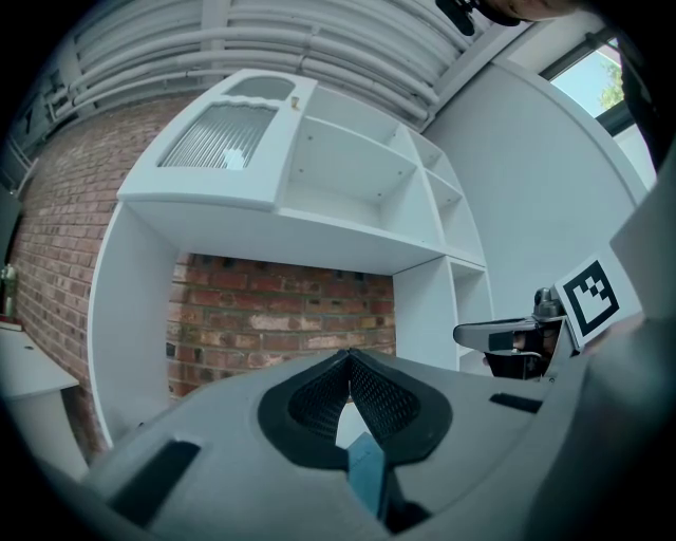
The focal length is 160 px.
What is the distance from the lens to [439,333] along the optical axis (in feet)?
1.163

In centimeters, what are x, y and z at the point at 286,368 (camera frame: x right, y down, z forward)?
(-3.1, 5.5, 7.8)

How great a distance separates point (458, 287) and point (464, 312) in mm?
98

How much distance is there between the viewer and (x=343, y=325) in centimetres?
52.5

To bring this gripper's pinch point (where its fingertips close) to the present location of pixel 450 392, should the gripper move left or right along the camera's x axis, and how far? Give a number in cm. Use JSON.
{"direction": "right", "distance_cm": 3.7}

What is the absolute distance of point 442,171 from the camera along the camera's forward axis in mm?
645

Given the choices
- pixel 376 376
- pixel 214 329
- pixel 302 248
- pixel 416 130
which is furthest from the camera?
pixel 416 130

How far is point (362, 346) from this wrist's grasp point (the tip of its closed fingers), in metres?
0.478

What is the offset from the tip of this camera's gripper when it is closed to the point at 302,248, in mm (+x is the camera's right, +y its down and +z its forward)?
(-96, -100, 236)

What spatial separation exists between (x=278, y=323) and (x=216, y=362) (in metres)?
0.222

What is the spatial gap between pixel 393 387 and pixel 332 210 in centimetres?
55.9

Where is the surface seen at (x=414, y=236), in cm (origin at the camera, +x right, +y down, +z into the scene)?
(21.8, -10.2, 45.4)

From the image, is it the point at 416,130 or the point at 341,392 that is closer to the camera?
the point at 341,392

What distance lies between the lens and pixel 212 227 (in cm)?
24.1

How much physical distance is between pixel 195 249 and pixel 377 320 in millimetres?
619

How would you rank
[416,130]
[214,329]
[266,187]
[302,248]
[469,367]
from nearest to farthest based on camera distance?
1. [266,187]
2. [302,248]
3. [214,329]
4. [469,367]
5. [416,130]

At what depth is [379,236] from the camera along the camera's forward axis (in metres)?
0.289

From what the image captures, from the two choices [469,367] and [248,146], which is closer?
[248,146]

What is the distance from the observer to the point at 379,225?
0.621m

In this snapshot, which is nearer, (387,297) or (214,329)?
(214,329)

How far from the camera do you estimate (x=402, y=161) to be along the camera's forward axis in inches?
17.17

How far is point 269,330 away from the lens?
0.434 m

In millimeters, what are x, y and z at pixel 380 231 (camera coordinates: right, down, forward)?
(72, -71, 291)

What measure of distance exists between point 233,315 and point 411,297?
1.752 ft

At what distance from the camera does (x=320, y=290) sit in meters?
0.526

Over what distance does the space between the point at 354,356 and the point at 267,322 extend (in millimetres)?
424

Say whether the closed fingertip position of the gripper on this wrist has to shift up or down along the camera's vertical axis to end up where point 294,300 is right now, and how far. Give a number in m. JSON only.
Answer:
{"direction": "down", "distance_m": 0.043}
